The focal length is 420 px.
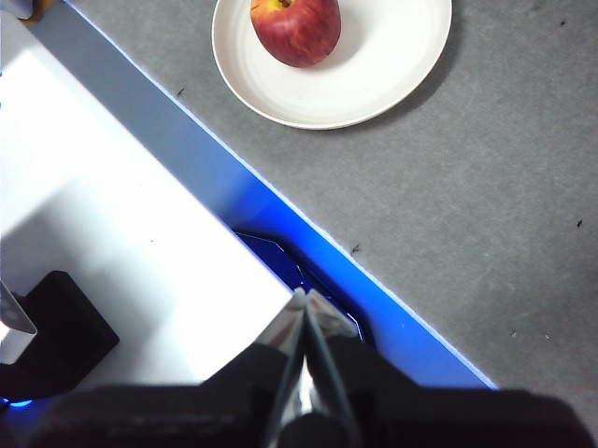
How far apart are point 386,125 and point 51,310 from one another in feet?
1.022

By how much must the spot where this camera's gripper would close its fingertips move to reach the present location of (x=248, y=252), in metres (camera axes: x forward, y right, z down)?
(0.215, -0.048, -0.001)

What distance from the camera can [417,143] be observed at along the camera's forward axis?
0.343 metres

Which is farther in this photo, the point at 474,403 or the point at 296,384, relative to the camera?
the point at 296,384

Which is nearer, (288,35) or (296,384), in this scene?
(296,384)

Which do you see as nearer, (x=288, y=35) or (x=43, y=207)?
(x=288, y=35)

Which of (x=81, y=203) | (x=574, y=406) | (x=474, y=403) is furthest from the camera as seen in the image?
(x=81, y=203)

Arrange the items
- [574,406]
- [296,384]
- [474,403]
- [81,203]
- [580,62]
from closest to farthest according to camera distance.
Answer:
1. [474,403]
2. [296,384]
3. [574,406]
4. [580,62]
5. [81,203]

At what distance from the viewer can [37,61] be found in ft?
1.402

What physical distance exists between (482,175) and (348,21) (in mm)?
180

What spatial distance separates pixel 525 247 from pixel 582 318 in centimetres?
6.0

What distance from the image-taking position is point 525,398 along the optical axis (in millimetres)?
58

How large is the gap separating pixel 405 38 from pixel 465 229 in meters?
0.168

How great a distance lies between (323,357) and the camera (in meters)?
0.094

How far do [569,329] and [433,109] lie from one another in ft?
0.631

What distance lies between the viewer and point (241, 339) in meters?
0.334

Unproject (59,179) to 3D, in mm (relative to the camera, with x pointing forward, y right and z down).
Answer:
(393, -229, -40)

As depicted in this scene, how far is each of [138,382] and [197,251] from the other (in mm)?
114

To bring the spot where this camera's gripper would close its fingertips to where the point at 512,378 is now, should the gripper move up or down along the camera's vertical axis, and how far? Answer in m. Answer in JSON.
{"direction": "down", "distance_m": 0.083}

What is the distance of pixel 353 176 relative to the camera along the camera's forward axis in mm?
348

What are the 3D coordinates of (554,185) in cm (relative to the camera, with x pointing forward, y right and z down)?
(31.7, 18.5, -2.8)

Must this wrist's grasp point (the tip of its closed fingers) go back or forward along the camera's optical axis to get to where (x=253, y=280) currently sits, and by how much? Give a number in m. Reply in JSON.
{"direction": "forward", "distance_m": 0.210}

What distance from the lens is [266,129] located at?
37.1 centimetres

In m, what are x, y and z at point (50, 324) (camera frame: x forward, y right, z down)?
(0.338, -0.204, 0.081)

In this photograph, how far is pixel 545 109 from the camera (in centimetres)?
32.9

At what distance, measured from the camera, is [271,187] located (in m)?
0.359

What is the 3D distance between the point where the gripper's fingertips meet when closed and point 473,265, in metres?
0.220
